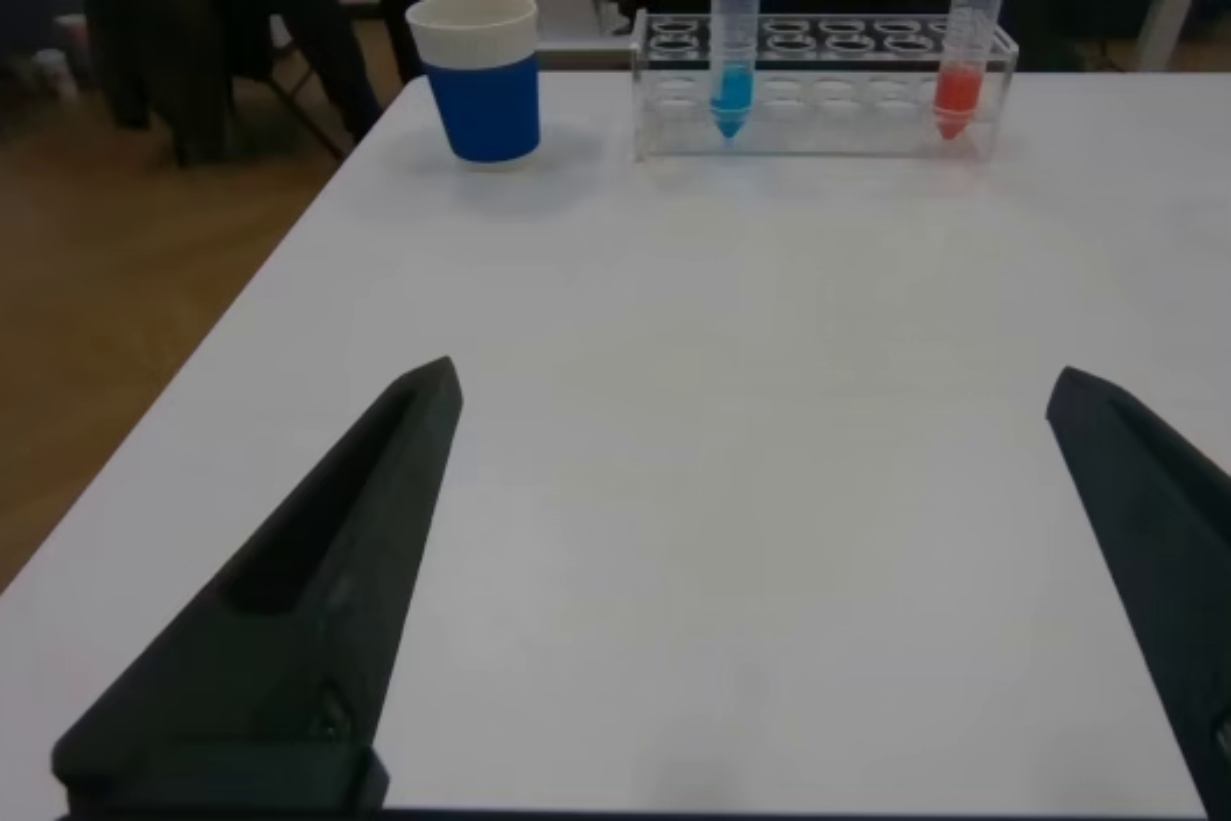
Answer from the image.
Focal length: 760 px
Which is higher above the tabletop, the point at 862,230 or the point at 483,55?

The point at 483,55

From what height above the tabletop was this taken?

About 22.4 centimetres

